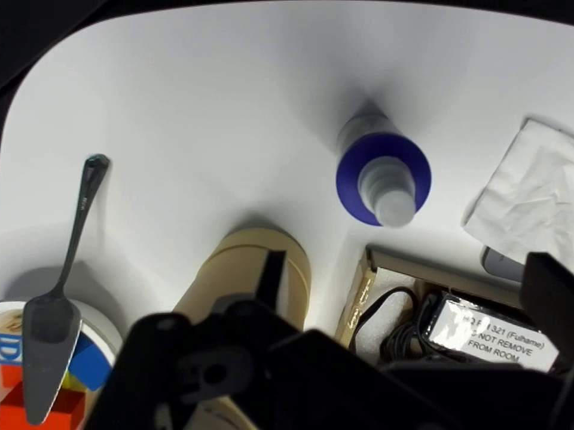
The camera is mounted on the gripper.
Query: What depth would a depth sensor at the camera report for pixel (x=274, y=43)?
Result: ~34.5 cm
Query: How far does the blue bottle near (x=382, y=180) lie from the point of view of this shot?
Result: ~22.7 cm
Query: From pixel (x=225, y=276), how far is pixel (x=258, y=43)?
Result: ~18.3 cm
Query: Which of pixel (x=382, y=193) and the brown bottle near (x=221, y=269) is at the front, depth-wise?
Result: pixel (x=382, y=193)
